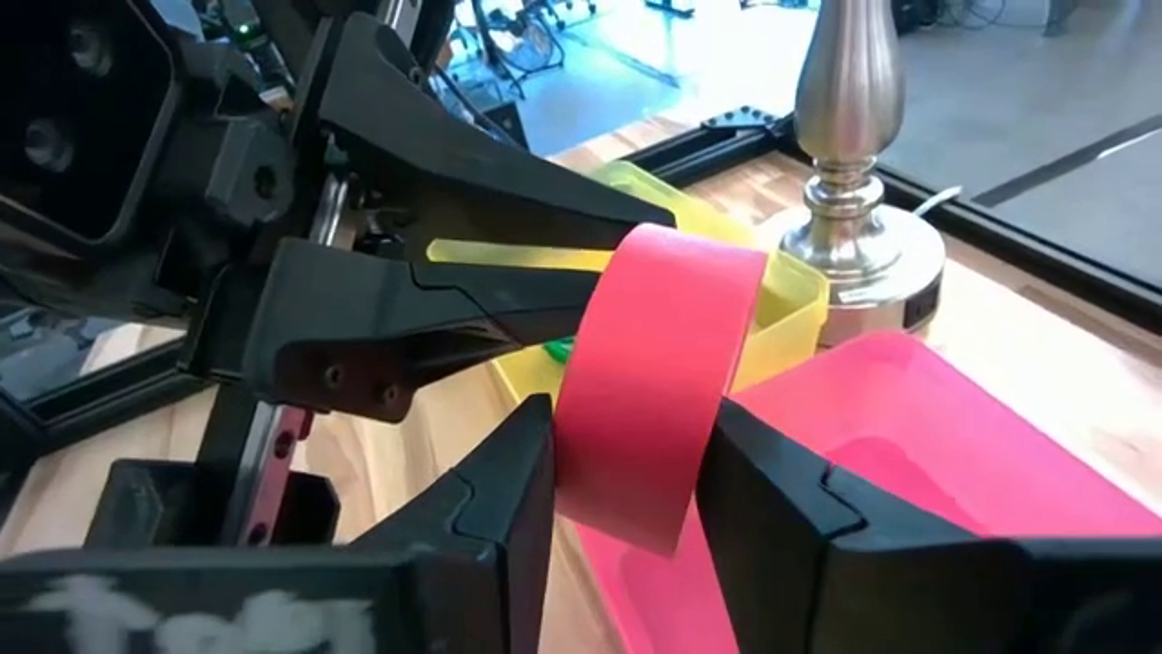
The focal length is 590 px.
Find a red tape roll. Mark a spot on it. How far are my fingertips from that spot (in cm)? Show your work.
Where the fingertips would meet: at (636, 425), depth ≈ 10.9 cm
Red tape roll: at (658, 386), depth ≈ 8.6 cm
Ahead = object depth − fingertip depth = 8.6 − 10.9 = -2.3 cm
Right of the fingertips ≈ 0.1 cm
Down from the fingertips ≈ -1.0 cm
Distance = √(ahead² + right² + down²) = √((-2.3)² + 0.1² + (-1.0)²) = 2.5 cm
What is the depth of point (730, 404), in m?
0.105
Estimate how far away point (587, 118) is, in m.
2.739
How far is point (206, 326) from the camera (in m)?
0.116
